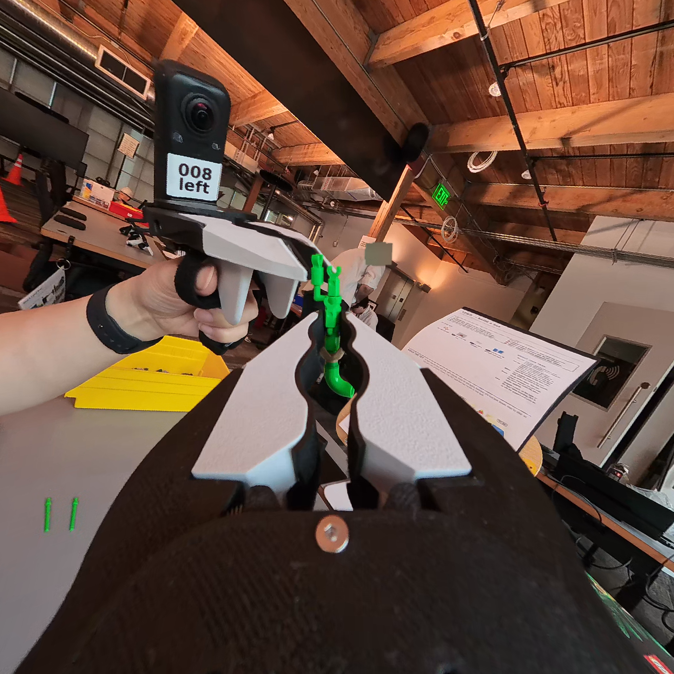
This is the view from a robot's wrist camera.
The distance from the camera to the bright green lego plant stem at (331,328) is 13 cm.
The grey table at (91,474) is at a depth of 43 cm.
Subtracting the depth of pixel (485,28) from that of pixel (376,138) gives 137 cm.
